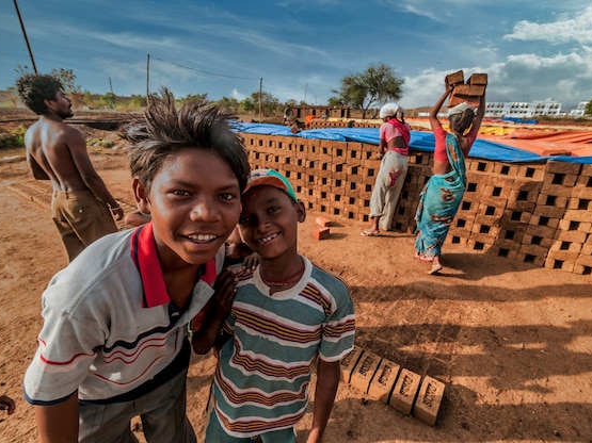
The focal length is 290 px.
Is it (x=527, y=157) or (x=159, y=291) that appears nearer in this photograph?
(x=159, y=291)

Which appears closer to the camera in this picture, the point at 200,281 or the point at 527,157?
the point at 200,281

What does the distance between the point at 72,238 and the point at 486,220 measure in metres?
5.39

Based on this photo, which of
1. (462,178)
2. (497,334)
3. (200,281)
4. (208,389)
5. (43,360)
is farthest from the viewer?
(462,178)

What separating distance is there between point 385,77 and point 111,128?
37.8 m

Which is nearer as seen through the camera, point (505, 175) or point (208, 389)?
point (208, 389)

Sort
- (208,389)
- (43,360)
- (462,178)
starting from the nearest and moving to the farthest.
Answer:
1. (43,360)
2. (208,389)
3. (462,178)

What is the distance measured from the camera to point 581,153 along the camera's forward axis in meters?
3.77

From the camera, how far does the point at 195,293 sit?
3.87 ft

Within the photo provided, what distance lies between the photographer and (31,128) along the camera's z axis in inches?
111

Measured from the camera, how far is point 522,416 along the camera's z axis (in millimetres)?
2118

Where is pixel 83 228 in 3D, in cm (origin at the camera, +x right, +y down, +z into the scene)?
(-211, 7, 296)

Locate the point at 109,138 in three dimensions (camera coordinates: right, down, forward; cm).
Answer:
(-989, -439, 1576)

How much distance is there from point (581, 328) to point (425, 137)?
3148 mm

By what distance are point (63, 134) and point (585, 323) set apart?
18.1 feet

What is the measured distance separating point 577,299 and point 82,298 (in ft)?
15.6

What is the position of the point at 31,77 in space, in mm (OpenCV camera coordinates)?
(-2406, -1316, 2718)

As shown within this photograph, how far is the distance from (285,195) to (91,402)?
1190 mm

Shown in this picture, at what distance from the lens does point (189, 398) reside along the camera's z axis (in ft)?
7.73

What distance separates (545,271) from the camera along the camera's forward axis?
4.00m

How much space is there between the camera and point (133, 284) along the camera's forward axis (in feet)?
3.25

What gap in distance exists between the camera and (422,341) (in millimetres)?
2840

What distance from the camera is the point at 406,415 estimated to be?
2156 mm
